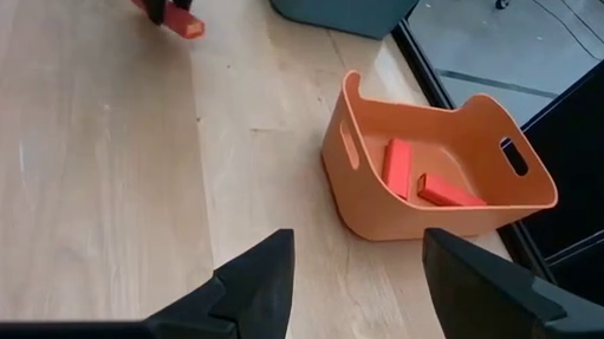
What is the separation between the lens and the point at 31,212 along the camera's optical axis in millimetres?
248

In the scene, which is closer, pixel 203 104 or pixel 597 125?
pixel 203 104

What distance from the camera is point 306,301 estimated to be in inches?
10.88

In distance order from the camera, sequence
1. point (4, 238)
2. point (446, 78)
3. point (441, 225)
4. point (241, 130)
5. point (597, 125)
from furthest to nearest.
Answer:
point (446, 78) → point (597, 125) → point (241, 130) → point (441, 225) → point (4, 238)

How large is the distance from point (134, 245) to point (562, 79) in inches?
147.54

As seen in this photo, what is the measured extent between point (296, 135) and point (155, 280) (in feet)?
0.609

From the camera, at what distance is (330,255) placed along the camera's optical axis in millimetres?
306

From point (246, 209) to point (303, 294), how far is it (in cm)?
7.9

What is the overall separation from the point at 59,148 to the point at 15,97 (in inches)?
2.17

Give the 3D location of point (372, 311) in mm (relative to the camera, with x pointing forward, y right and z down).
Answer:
(290, 55, 110)

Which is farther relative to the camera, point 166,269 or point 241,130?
point 241,130

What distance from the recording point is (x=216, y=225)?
0.288 meters

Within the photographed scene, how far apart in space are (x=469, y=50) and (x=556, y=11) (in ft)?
8.125

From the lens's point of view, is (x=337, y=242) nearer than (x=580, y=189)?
Yes

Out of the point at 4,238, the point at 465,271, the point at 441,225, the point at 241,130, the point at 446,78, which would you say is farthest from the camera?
the point at 446,78

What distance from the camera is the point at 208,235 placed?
0.280 m

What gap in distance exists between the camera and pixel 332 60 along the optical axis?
47.5 centimetres

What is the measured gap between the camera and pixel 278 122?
37.5 cm

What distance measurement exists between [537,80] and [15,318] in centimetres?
342.8

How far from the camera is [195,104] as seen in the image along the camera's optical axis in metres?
0.350

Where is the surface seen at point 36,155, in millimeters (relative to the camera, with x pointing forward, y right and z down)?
(271, -182, -10)

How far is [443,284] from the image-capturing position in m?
0.088

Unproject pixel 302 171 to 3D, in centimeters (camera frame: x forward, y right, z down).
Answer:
(34.8, 0.0, 0.2)
